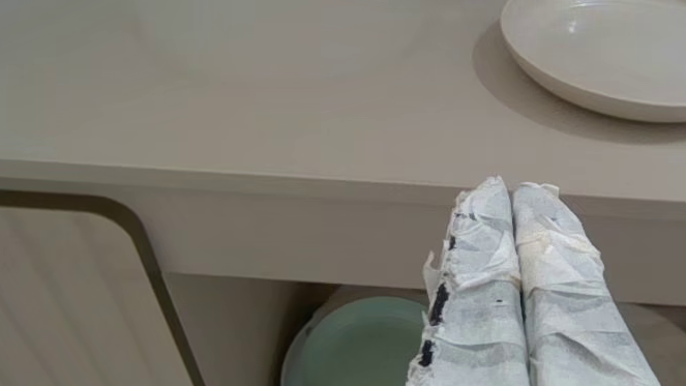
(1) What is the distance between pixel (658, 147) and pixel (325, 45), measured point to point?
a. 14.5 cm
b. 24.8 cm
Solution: b
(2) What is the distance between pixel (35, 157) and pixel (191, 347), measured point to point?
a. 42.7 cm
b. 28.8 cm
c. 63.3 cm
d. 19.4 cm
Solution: d
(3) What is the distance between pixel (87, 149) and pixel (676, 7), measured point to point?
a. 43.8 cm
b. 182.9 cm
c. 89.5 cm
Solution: a
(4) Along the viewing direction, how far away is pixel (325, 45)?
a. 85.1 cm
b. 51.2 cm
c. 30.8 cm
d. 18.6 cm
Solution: b
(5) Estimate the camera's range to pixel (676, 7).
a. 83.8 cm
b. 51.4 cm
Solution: b
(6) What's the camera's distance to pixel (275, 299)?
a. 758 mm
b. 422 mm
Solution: a
